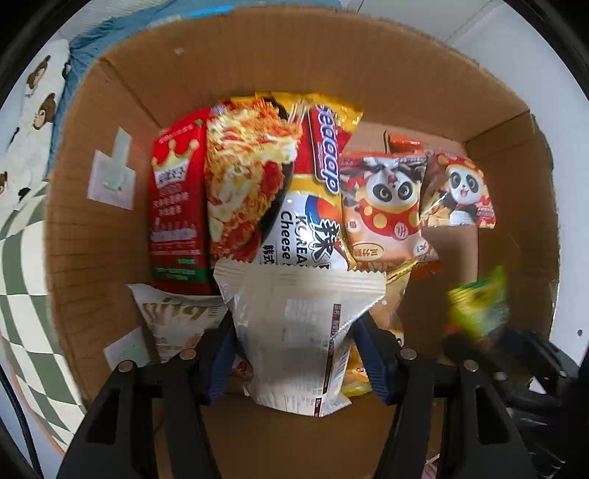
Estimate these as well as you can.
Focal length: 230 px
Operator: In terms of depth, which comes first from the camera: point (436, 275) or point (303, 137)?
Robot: Point (303, 137).
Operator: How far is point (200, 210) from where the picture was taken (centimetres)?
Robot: Roughly 12.6cm.
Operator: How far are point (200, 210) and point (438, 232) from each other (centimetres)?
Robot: Roughly 19.2cm.
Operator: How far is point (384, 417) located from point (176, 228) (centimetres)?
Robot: Roughly 19.3cm.
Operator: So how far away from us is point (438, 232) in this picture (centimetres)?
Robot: Roughly 17.5cm.
